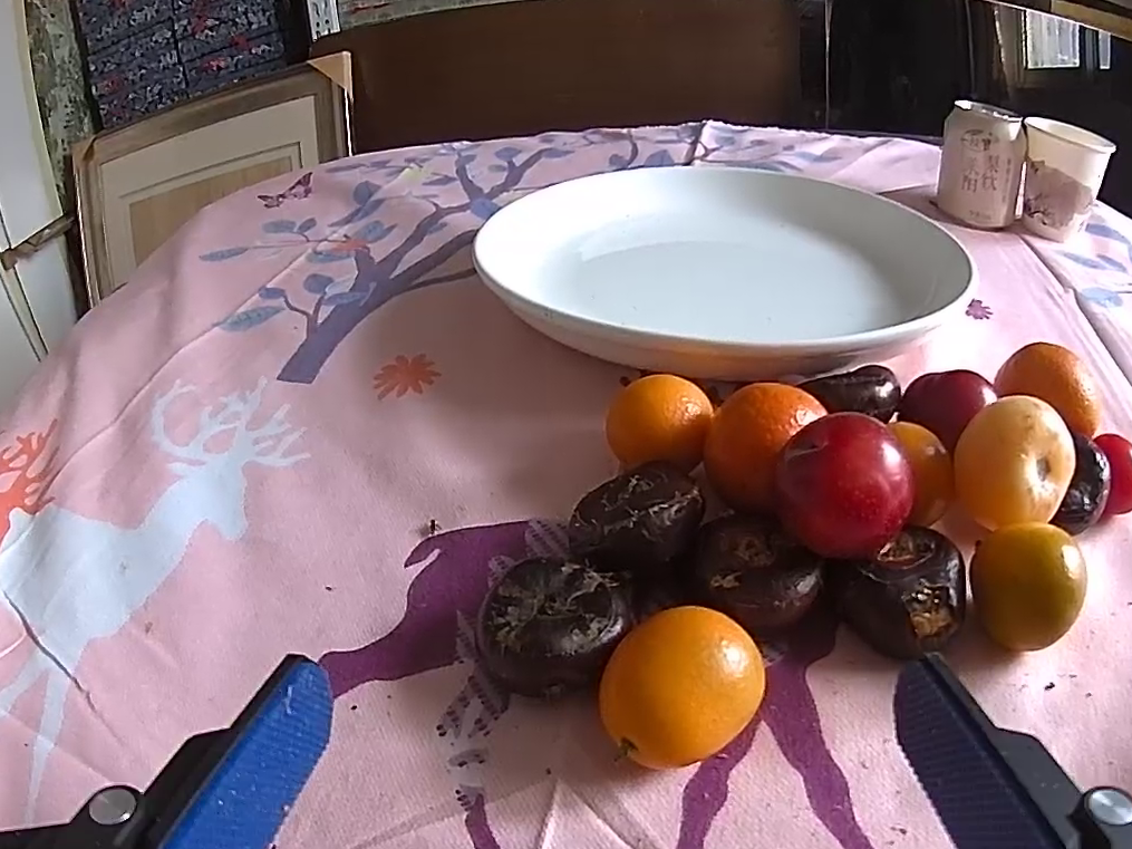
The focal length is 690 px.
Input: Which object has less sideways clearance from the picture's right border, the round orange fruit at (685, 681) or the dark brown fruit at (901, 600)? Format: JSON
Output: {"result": "the dark brown fruit"}
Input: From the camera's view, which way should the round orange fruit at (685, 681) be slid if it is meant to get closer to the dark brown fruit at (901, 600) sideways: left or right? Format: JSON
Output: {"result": "right"}
